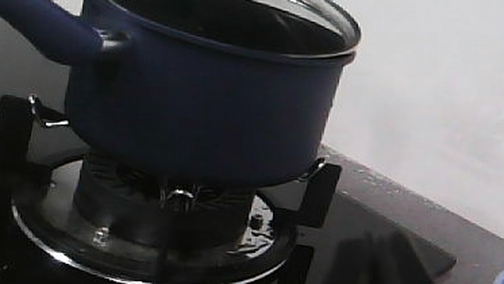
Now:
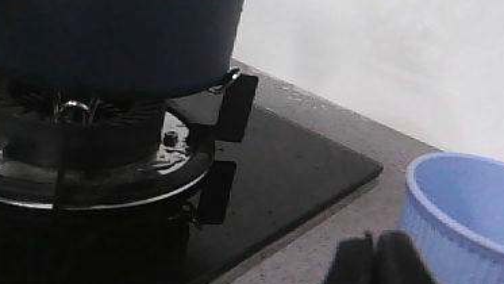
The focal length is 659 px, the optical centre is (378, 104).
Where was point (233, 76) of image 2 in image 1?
[319, 165]
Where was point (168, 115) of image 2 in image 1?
[256, 199]
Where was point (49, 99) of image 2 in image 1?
[154, 182]
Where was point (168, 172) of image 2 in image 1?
[254, 256]
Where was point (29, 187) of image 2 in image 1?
[129, 265]
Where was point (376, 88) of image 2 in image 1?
[449, 176]
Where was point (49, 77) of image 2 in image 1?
[159, 165]
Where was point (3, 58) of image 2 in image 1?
[120, 146]
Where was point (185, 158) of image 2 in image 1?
[269, 242]
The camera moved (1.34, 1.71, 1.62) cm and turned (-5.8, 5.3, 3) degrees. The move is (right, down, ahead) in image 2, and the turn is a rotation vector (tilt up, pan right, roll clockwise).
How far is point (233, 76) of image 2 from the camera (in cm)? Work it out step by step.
Same point in image 1: (319, 165)
Lens distortion: small
Without the rotation = (319, 165) rotated by (5.8, -5.3, -3) degrees = (259, 103)
Shift in y = 103 - 76 = 27 px
Pixels from centre = 103 - 104 = -1 px
Depth = (focal length * move down - pixels from centre * move ahead) / shift = (659 * 1.71 - (-1) * 1.62) / 27 = (1126.89 - (-1.62)) / 27 = 1128.51 / 27 = 41.8 cm
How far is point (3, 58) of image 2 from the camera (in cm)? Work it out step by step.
Same point in image 1: (120, 146)
Lens distortion: small
Without the rotation = (120, 146) rotated by (5.8, -5.3, -3) degrees = (48, 95)
Shift in x = 48 - 3 = 45 px
Pixels from centre = 48 - 378 = -330 px
Depth = (focal length * move right - pixels from centre * move ahead) / shift = (659 * 1.34 - (-330) * 1.62) / 45 = (883.06 - (-534.6)) / 45 = 1417.66 / 45 = 31.5 cm
